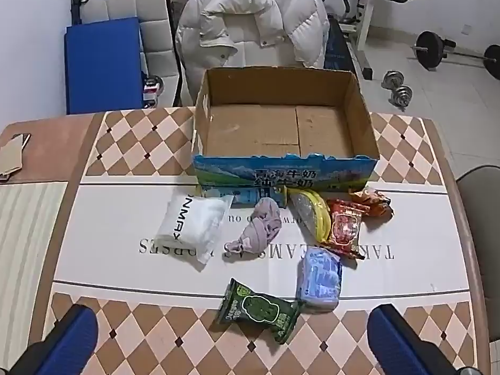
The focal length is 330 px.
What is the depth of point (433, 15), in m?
1.797
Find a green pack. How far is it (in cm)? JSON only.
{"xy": [258, 317], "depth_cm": 46.5}
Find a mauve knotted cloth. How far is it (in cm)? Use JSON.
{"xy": [258, 232], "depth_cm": 53.7}
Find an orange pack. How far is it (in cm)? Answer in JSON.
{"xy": [373, 202], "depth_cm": 55.3}
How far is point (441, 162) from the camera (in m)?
0.641
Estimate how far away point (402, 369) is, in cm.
8.7
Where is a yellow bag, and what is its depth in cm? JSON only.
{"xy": [314, 213], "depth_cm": 54.6}
